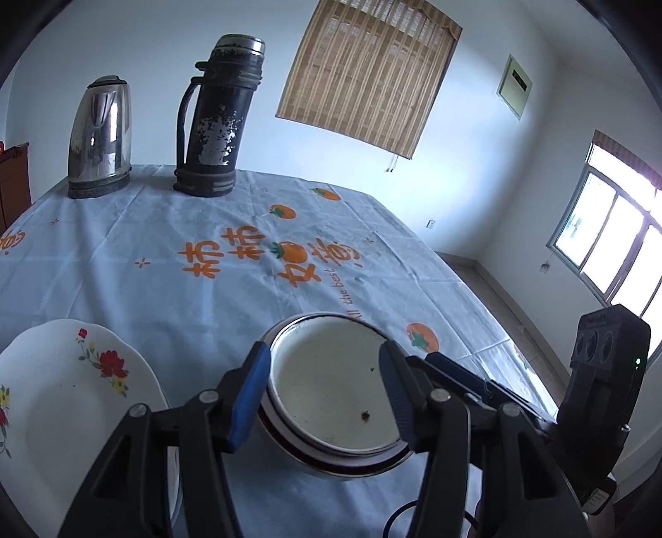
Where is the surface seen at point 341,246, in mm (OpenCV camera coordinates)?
(31, -63, 436)

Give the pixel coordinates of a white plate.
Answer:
[62, 393]

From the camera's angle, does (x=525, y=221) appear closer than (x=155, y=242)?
No

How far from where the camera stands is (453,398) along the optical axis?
0.232 feet

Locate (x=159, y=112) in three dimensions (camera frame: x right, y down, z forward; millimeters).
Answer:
(-1069, -1110, 1100)

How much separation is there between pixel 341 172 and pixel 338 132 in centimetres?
32.8

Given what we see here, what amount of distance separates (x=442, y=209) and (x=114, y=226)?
266.2cm

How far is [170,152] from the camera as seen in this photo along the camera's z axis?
4.336 feet

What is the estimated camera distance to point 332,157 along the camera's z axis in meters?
1.74

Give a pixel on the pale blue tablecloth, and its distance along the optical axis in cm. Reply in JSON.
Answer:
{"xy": [207, 298], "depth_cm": 24.8}

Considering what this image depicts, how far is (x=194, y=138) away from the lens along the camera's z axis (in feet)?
1.20

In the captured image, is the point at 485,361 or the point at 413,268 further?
the point at 413,268

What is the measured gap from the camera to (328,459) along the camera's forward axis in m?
0.10

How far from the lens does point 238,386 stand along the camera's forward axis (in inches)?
3.28

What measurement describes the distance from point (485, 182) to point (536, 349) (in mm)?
1959

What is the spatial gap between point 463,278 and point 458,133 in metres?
1.64

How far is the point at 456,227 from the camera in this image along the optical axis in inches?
100.39

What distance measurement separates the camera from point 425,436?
6.0cm

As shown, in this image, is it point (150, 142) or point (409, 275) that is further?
point (150, 142)

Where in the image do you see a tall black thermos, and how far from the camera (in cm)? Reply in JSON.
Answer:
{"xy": [219, 116], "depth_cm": 34.7}

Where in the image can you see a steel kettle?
(99, 137)
